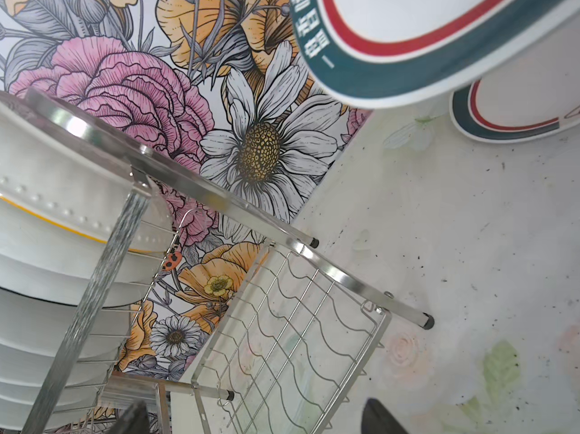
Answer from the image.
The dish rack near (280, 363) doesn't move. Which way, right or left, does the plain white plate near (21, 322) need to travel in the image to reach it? Right
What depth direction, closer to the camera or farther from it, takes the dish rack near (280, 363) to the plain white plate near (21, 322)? Closer
